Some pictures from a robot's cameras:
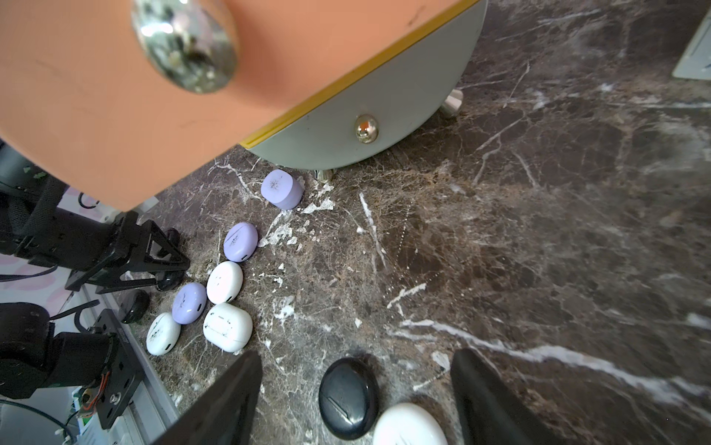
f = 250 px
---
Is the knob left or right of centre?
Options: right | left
left
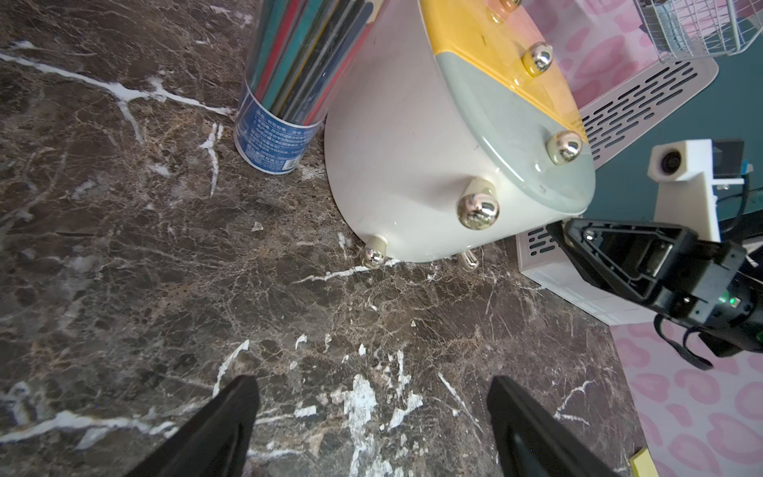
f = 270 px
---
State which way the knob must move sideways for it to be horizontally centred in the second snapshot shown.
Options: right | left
left
